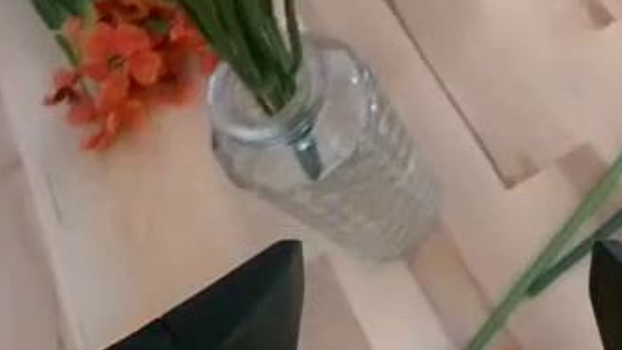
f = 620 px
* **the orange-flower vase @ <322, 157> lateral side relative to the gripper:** left
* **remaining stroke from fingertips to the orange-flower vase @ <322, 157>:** 2.6in
